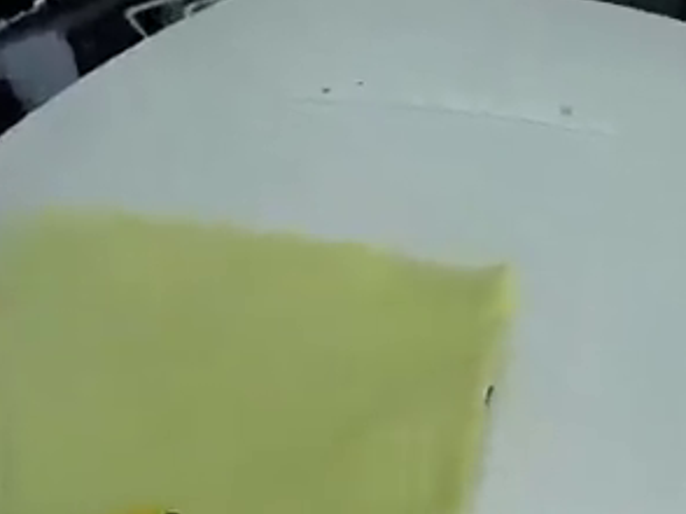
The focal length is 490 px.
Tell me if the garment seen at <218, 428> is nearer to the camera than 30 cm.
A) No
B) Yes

B

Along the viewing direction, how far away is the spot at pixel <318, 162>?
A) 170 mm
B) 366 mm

B

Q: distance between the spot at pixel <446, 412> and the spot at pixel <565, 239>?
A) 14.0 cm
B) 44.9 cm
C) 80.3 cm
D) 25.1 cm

A

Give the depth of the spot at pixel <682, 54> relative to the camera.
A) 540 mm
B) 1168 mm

A

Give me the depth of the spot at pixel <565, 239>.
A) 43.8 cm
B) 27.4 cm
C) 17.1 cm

B

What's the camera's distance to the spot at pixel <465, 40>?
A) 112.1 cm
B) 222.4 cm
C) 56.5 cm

C

